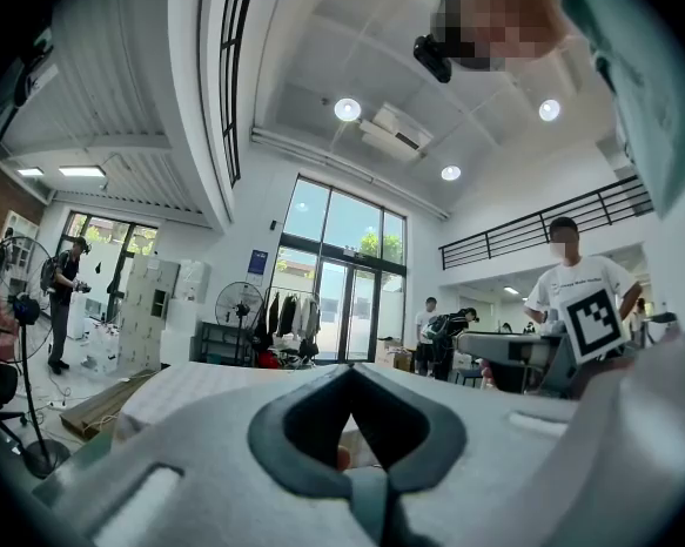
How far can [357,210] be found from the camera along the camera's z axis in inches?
181.39

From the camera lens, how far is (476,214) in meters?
4.199

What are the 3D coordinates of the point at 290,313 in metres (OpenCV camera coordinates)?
(-0.906, 0.704, 2.986)

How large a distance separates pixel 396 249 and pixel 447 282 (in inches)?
71.55

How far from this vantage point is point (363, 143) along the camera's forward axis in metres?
4.068

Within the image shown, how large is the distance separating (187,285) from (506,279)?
680.8 centimetres

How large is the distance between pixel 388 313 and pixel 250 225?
12.194ft

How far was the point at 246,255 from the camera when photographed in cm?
301.0

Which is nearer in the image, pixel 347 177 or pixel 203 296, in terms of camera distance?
pixel 203 296

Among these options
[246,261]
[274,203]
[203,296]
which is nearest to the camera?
[203,296]

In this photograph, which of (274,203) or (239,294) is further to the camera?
(274,203)

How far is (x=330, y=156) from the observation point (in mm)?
3652

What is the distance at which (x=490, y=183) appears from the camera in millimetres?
3842

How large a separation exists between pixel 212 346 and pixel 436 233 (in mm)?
6477

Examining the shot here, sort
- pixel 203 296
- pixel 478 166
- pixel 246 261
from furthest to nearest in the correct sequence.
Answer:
1. pixel 478 166
2. pixel 246 261
3. pixel 203 296

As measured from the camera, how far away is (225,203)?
8.017 ft

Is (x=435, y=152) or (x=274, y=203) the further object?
(x=435, y=152)

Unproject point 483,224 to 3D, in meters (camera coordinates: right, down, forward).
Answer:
(3.842, -1.378, 3.956)

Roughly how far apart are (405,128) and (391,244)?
9.555 feet

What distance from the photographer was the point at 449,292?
508.1 centimetres

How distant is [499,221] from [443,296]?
269.5 cm

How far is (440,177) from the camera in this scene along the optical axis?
4.776m

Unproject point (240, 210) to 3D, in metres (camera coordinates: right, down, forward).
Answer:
(-1.977, -1.220, 3.089)
